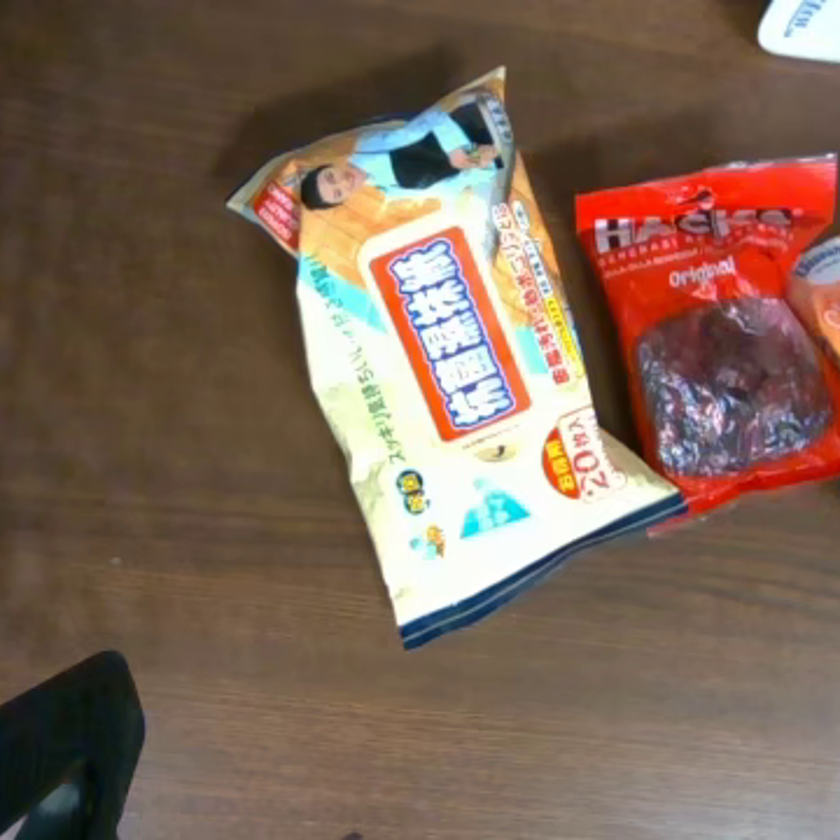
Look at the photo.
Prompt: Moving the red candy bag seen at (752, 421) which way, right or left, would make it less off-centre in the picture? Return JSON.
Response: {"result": "left"}

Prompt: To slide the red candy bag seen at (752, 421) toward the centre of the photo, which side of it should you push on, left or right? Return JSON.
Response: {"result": "right"}

